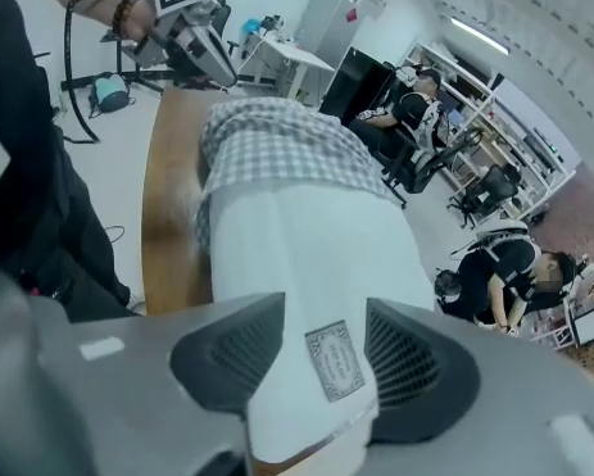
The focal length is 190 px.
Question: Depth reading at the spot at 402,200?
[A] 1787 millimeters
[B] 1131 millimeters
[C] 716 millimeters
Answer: A

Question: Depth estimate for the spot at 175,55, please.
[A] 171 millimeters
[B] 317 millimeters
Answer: A

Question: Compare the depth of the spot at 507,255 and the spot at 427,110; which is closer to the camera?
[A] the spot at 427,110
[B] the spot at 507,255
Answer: B

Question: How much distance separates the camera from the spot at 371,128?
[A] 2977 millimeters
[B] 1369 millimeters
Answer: B

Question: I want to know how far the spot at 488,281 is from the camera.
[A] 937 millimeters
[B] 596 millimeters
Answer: A

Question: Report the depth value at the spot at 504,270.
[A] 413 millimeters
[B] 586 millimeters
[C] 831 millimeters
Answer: C

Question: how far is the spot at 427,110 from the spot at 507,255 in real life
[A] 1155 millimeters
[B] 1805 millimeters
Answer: A

